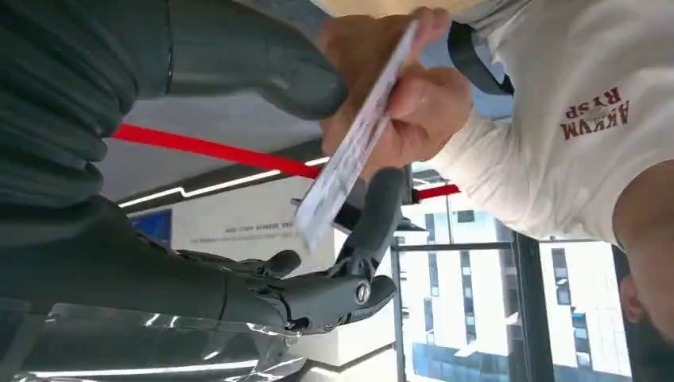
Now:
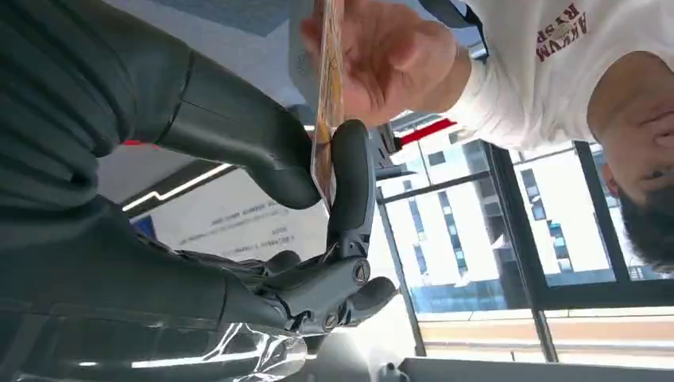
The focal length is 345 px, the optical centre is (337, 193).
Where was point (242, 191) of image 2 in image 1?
[263, 205]
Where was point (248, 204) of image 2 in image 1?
[263, 221]
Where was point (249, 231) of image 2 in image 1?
[259, 247]
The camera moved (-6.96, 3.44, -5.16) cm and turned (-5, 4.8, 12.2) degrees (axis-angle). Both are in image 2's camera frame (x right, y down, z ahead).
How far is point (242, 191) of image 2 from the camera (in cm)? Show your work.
Match in image 1: (263, 205)
Lens distortion: small
Without the rotation = (263, 205) rotated by (5, -4.8, -12.2) degrees = (234, 194)
Disparity in x = 234 − 242 = -8 px, too small to triangulate
Depth by eye ≈ 335.4 cm
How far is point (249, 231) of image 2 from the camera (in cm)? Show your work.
Match in image 1: (259, 247)
Lens distortion: small
Without the rotation = (259, 247) rotated by (5, -4.8, -12.2) degrees = (240, 236)
Disparity in x = 240 − 249 = -9 px, too small to triangulate
Depth by eye ≈ 333.4 cm
